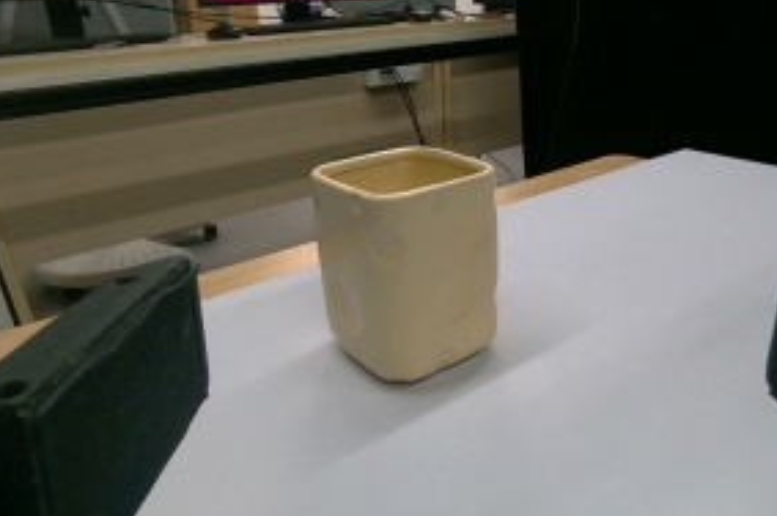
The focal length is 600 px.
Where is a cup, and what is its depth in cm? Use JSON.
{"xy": [407, 256], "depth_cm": 28.4}
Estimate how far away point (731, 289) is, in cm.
40.0
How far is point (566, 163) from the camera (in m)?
1.68
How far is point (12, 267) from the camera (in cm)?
128.1
